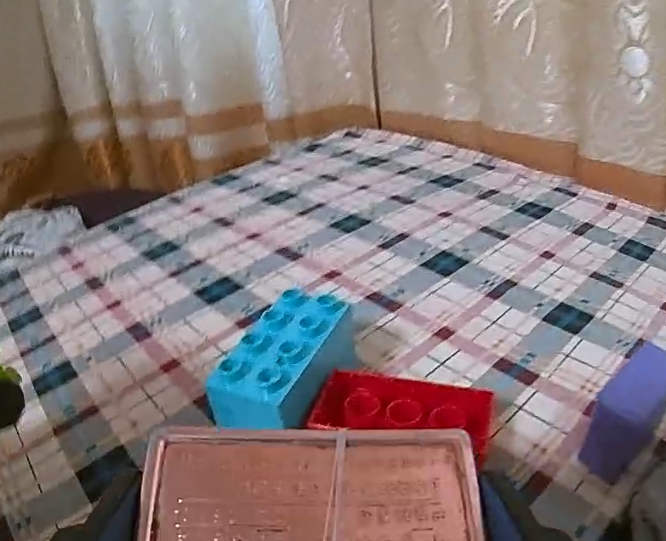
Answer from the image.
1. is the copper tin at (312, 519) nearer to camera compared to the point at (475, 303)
Yes.
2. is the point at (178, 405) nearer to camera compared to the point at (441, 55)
Yes.
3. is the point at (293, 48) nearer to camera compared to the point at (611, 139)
No.
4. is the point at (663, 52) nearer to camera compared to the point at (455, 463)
No.
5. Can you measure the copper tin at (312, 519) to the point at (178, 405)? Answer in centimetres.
A straight line from the copper tin at (312, 519) to the point at (178, 405) would be 14.2 centimeters long.
